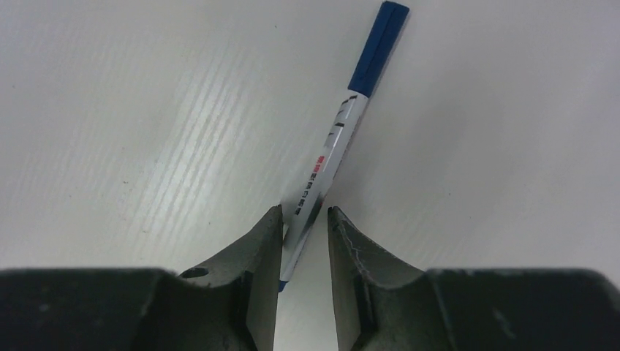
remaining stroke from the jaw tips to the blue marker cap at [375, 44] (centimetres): 5
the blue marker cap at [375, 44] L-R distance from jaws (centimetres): right by 3
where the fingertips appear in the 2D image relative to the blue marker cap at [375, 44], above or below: below
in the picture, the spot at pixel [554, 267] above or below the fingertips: below
